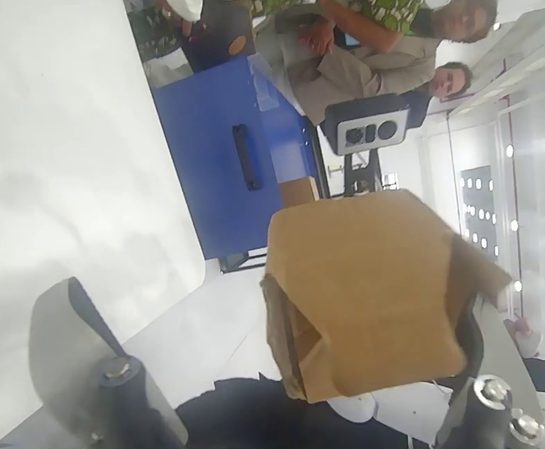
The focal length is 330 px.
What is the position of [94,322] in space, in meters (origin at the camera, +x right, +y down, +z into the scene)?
(-0.046, 0.025, 0.085)

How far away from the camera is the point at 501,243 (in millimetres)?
6145

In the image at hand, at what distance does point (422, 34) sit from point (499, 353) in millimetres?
1679

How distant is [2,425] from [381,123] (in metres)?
0.43

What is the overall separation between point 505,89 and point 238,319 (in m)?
7.08

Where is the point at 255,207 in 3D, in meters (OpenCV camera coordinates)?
(-0.036, -0.037, 0.767)

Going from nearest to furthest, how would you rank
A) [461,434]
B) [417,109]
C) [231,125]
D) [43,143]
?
[461,434] < [43,143] < [231,125] < [417,109]

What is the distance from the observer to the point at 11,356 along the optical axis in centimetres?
30.6

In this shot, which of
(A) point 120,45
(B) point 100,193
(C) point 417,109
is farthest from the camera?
(C) point 417,109

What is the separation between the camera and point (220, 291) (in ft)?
6.87

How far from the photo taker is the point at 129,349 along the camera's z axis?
129.8cm

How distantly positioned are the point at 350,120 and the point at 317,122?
1386 millimetres

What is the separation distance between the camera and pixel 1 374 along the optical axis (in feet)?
0.96

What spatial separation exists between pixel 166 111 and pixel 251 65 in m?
0.21

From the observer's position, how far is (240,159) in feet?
2.48

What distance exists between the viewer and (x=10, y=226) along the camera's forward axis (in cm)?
34.8

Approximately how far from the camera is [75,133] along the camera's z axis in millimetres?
462

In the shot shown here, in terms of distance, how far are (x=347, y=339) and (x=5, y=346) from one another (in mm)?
349

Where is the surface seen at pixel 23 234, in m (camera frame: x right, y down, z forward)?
(-0.256, 0.010, 0.358)

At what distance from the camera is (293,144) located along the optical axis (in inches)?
44.17

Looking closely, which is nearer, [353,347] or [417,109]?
[353,347]

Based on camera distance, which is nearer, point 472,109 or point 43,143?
point 43,143

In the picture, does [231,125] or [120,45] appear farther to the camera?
[231,125]
